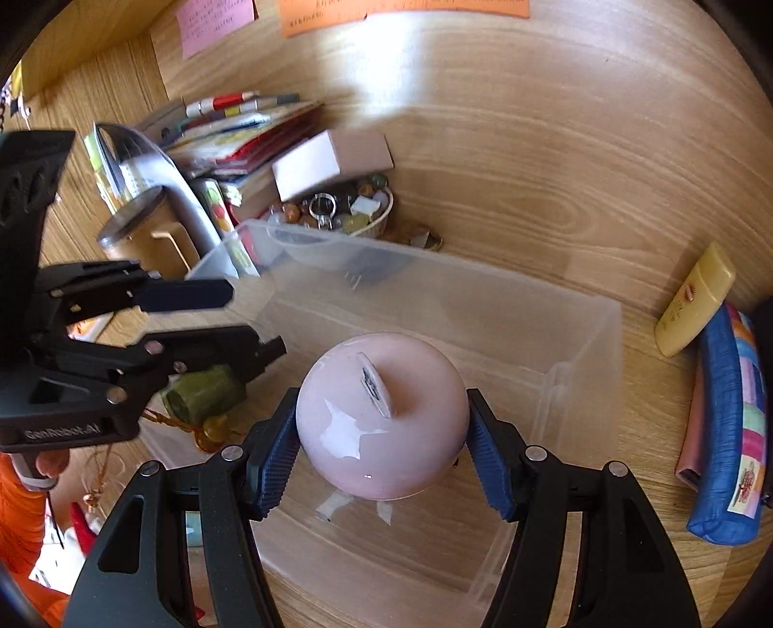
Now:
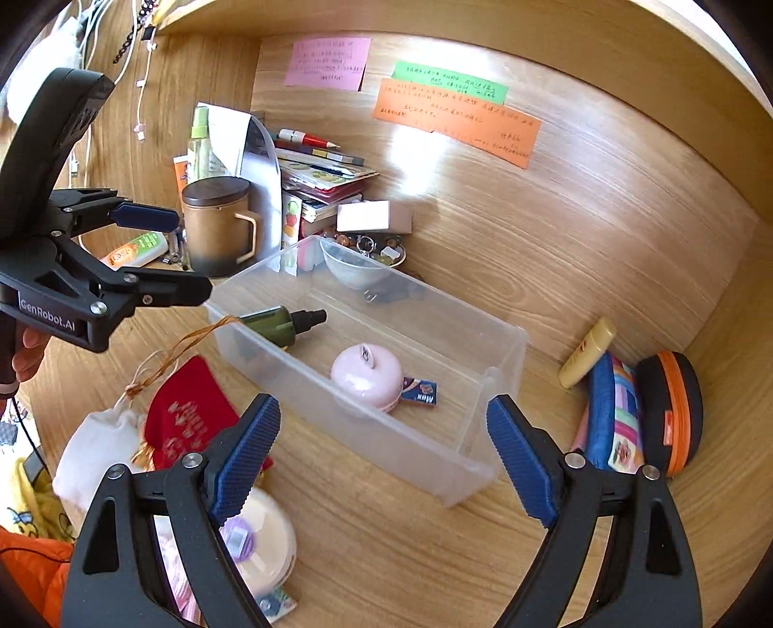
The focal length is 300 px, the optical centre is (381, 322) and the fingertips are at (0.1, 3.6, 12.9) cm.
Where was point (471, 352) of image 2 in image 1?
[521, 340]
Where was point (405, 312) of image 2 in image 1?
[405, 294]
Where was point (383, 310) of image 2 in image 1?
[376, 296]
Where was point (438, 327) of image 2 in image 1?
[459, 312]
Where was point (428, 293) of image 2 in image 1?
[428, 265]
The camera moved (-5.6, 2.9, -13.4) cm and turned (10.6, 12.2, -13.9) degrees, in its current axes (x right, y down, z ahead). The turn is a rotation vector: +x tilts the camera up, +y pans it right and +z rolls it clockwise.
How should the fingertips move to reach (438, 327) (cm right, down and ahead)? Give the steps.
In image 1: (459, 312)
Lens distortion: small
With the camera's turn undone = (459, 312) rotated by (-10.6, -12.2, 13.9) degrees = (388, 378)
Disparity in y = 378 − 327 = 51 px
Pixels from centre = 378 − 322 = 56 px
Depth = (focal length × move down − pixels from centre × move ahead) ÷ disparity = (300 × 2.9 − 56 × (-13.4)) ÷ 51 = (870 − (-750.4)) ÷ 51 = 1620.4 ÷ 51 = 31.8 cm
Right of the camera = (x − centre x) × depth ÷ focal length = (438 − 381) × 31.8 ÷ 300 = 6.0 cm
Down from the camera = (y − centre y) × depth ÷ focal length = (327 − 322) × 31.8 ÷ 300 = 0.5 cm
Offset = (right, down, depth) − fingertips = (6.0, 0.5, 31.8) − (0.1, 3.6, 12.9) = (5.9, -3.1, 18.9) cm
Between the fingers? no
